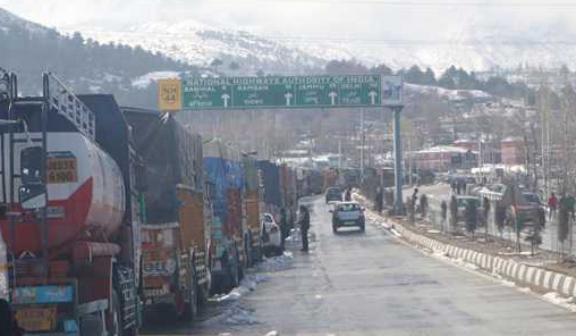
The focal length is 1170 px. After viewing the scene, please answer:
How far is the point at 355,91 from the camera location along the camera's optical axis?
6052 cm

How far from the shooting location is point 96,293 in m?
12.3

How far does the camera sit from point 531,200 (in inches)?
2380

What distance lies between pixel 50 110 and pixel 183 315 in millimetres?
8236

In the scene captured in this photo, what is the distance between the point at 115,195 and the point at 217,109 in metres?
46.5

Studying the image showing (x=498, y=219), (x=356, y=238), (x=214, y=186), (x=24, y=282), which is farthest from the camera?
(x=356, y=238)

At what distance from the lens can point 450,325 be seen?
17.3 meters

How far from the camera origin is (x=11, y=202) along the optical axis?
11.4 m

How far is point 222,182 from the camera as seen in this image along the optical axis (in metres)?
28.1

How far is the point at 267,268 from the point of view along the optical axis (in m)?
35.3

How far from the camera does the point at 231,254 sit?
2766 cm

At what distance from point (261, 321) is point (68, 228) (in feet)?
24.9

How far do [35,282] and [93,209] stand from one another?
1.16 metres

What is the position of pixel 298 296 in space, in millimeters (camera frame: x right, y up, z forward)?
(219, -2622, 23891)

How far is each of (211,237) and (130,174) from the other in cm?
871

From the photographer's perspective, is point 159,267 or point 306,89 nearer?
point 159,267

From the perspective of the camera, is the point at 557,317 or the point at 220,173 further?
the point at 220,173

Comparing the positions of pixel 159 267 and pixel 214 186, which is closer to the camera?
pixel 159 267

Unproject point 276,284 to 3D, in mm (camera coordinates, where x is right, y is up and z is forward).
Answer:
(-286, -2788, 28141)

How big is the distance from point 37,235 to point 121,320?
2.15 m

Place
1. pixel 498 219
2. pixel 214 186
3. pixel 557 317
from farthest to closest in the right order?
pixel 498 219
pixel 214 186
pixel 557 317

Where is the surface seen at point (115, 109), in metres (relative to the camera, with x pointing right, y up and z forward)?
(-2.25, 0.76, 15.29)

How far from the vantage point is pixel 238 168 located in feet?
105
